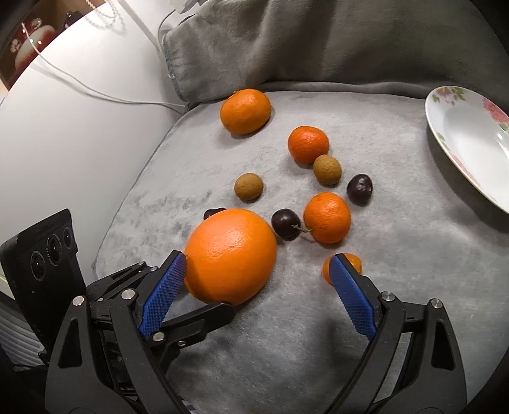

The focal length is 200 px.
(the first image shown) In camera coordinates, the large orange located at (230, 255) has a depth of 0.118 m.
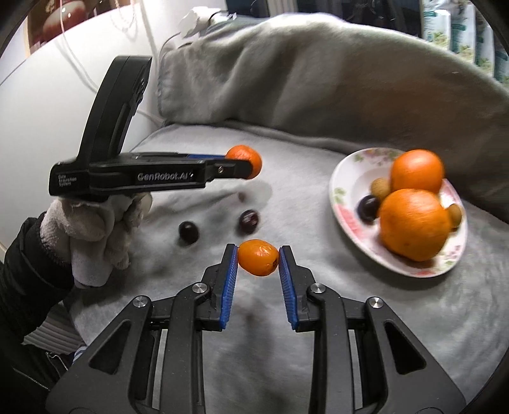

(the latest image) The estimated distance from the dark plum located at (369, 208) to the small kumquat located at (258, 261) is 0.126 m.
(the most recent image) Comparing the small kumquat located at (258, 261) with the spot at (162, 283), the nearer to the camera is the small kumquat located at (258, 261).
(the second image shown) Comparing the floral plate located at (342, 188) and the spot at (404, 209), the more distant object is the floral plate located at (342, 188).
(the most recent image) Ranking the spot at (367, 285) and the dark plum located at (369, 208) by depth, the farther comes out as the dark plum located at (369, 208).
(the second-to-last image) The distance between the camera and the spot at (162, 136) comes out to 0.396 m.
